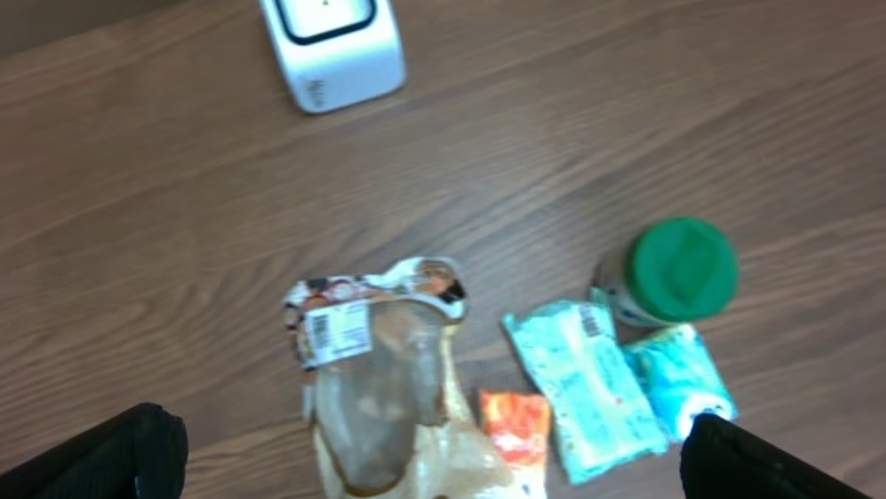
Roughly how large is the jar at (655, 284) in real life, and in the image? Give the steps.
Actual span ≈ 8.7 cm
Edge pixels: (611, 308), (730, 245)
Span in pixels = sqrt((730 - 611)^2 + (308 - 245)^2) = 135 px
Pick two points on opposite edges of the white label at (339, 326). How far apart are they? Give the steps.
Actual span ≈ 3.6 cm
Edge pixels: (335, 306), (345, 356)
Span in pixels = sqrt((345 - 335)^2 + (356 - 306)^2) = 51 px
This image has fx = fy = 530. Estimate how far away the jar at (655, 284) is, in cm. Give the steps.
Depth = focal length * actual span / span in pixels = 530 * 8.7 / 135 = 34.2 cm
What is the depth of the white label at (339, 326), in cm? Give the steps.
Depth = focal length * actual span / span in pixels = 530 * 3.6 / 51 = 37.4 cm
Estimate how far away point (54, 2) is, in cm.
45.3
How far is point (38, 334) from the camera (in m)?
0.41
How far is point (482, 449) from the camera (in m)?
0.35
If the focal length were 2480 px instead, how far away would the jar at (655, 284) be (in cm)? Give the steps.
Depth = focal length * actual span / span in pixels = 2480 * 8.7 / 135 = 159.8 cm
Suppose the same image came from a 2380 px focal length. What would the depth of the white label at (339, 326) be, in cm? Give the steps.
Depth = focal length * actual span / span in pixels = 2380 * 3.6 / 51 = 168.0 cm
